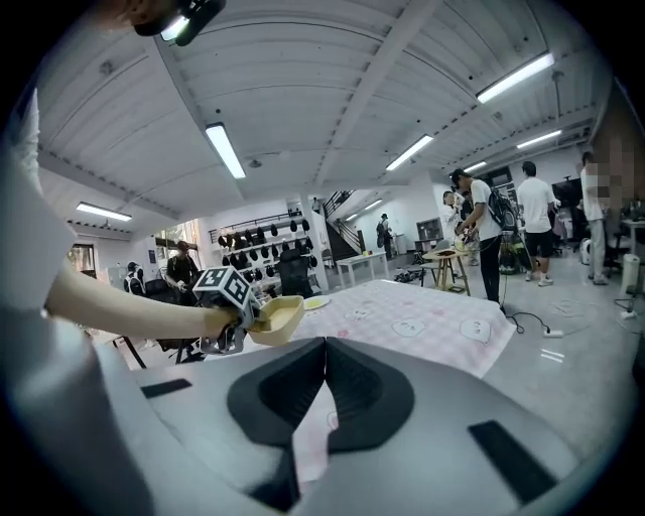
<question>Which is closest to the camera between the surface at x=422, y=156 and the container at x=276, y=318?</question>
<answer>The container at x=276, y=318.</answer>
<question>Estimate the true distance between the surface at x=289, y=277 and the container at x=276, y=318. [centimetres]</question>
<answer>188.8 cm.</answer>
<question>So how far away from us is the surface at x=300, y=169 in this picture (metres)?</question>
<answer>3.114 m.</answer>
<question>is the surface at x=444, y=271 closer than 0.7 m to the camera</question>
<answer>No.</answer>
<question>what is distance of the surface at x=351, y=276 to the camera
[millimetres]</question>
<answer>2581 mm.</answer>
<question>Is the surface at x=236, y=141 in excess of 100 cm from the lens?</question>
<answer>Yes.</answer>
